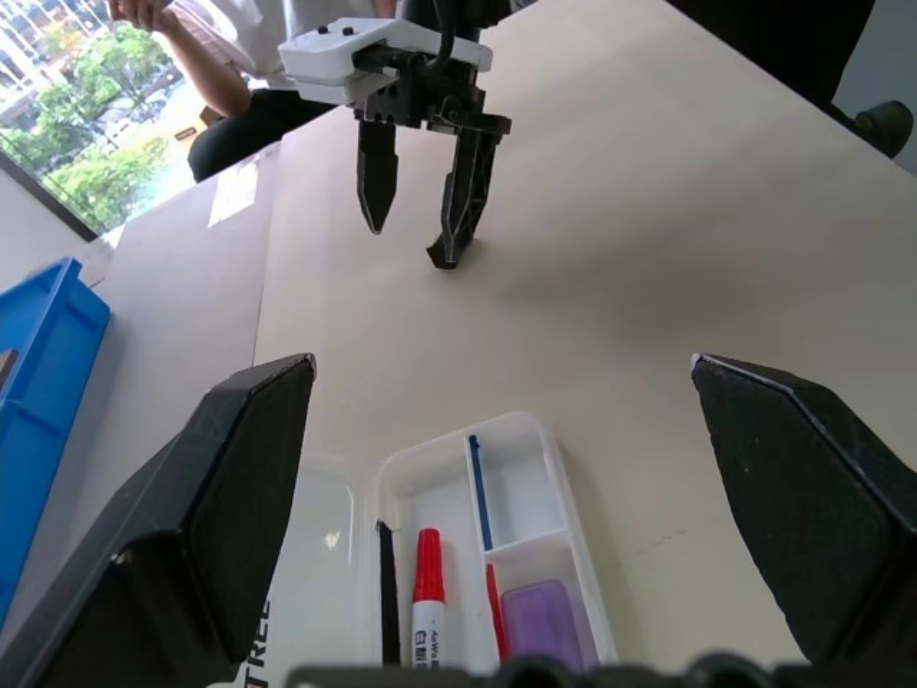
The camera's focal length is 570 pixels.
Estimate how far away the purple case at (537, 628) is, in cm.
21.0
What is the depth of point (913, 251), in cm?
24.3
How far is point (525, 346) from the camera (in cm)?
30.3
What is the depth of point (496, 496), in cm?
25.5
